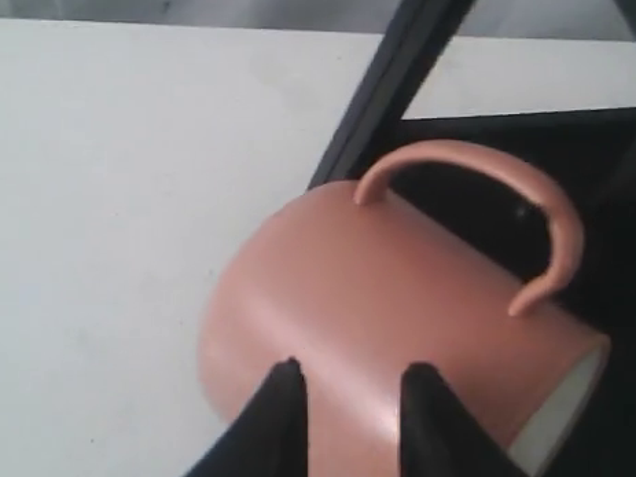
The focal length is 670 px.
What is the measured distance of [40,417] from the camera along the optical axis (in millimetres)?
374

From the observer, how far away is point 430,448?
0.298 feet

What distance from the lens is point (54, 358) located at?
0.391m

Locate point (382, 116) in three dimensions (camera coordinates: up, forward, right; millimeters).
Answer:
(45, 247, 24)

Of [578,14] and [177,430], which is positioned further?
[578,14]

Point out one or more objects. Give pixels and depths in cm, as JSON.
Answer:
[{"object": "mug", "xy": [390, 330], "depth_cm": 15.8}]

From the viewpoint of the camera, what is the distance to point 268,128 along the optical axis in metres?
0.519

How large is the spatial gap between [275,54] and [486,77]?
200 millimetres

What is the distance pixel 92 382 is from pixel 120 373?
0.015 metres

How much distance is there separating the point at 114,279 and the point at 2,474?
122 millimetres

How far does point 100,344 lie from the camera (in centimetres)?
40.2

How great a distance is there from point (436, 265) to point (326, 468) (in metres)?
0.055

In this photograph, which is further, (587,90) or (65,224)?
(587,90)

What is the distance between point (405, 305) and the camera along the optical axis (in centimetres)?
16.0

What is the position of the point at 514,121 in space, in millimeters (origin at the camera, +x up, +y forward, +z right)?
(59, 335, 98)

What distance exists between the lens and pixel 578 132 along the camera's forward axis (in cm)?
34.8

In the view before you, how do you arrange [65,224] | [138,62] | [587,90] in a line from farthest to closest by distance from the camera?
[587,90]
[138,62]
[65,224]

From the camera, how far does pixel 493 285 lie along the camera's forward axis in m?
0.167
